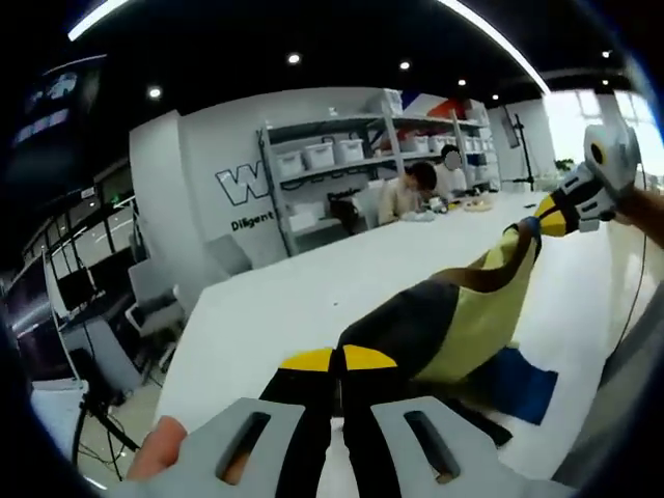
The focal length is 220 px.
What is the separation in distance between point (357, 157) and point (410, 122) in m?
1.22

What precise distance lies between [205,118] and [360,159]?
2011mm

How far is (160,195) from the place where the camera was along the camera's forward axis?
1.75 metres

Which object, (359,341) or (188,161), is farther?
(188,161)

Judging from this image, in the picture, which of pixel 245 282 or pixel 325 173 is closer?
pixel 245 282

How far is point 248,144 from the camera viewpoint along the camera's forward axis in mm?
2320

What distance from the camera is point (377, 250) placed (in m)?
0.88

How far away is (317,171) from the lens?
2077 millimetres

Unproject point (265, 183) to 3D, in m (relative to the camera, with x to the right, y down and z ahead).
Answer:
(-0.866, -0.793, 2.481)

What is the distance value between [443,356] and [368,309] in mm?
371

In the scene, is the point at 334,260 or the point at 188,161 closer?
the point at 334,260

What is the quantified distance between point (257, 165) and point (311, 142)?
0.76 meters

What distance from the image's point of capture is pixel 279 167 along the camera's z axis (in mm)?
2015

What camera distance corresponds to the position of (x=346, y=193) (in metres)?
2.91

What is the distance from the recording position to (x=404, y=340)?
0.12 m

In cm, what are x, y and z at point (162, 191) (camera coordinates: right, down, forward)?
(-187.8, -61.8, 176.1)

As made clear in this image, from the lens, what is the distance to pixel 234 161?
7.508 feet
